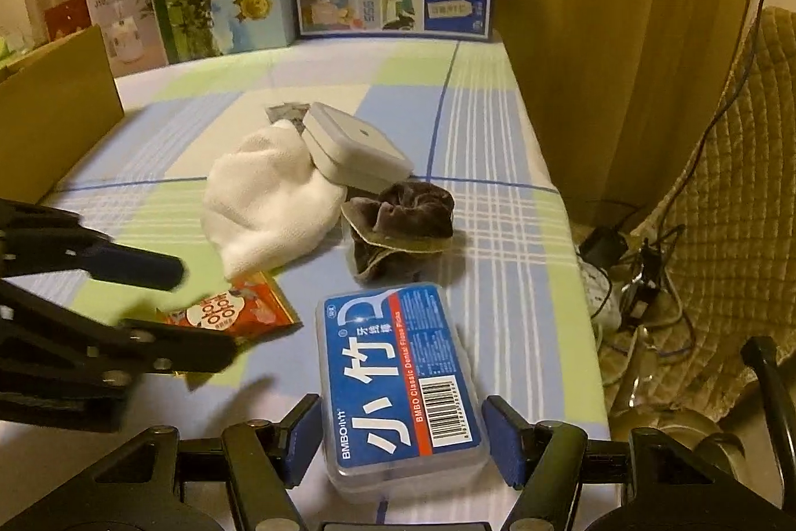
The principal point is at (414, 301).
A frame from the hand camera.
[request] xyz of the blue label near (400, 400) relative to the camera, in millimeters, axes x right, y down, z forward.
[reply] (-1, 31, 133)
